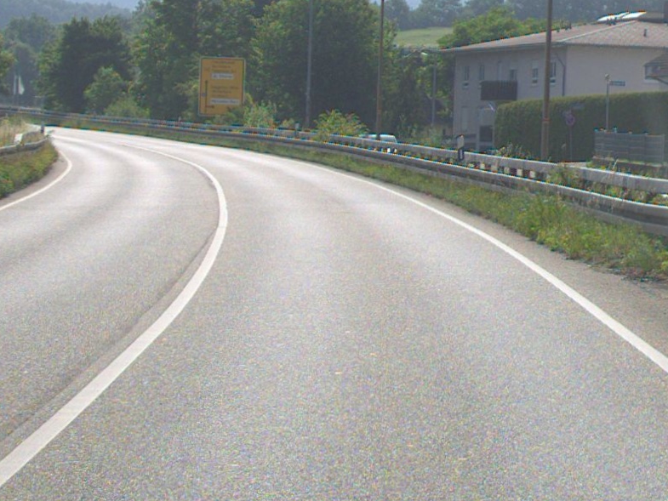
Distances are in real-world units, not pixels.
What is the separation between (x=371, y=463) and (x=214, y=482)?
1.03 meters

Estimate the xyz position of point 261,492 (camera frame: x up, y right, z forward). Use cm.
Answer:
(-98, -30, 1199)

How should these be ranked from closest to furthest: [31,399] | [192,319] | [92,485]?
[92,485]
[31,399]
[192,319]

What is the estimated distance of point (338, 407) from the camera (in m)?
15.5

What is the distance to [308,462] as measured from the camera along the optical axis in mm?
13012

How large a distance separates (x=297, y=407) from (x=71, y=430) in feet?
5.49

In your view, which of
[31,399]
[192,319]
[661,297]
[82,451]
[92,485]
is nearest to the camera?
[92,485]

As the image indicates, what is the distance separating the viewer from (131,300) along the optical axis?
24241 millimetres

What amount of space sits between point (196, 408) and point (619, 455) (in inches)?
112

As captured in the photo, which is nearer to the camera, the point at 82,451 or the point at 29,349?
the point at 82,451

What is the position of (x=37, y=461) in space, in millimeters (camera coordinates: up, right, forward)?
(-925, -1305, 12985)

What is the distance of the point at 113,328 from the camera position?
20938 mm

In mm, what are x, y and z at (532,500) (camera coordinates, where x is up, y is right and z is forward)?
(-1002, 798, 11748)

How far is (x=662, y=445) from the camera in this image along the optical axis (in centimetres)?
1391

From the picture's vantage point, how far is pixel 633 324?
2182 cm

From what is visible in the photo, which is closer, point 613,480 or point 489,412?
point 613,480

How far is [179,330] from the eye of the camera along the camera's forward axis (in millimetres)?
20875

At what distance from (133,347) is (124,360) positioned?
780 mm

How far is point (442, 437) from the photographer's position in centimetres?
1408

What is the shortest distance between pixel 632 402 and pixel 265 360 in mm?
3306

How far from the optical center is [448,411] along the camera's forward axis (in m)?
15.3

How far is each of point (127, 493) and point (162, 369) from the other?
593 centimetres

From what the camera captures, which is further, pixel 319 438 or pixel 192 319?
pixel 192 319
